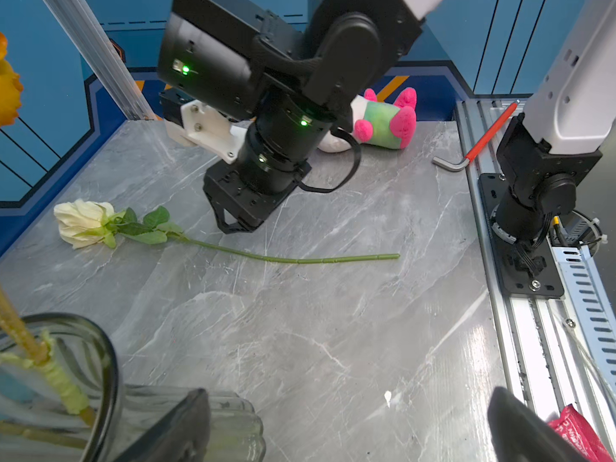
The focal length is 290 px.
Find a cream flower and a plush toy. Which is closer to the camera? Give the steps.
Cream flower: at (83, 218), depth ~ 40.7 cm
Plush toy: at (384, 122), depth ~ 47.0 cm
Depths: 40.7 < 47.0
Answer: cream flower
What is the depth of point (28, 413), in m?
0.141
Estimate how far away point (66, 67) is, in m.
0.547
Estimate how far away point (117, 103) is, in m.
0.650
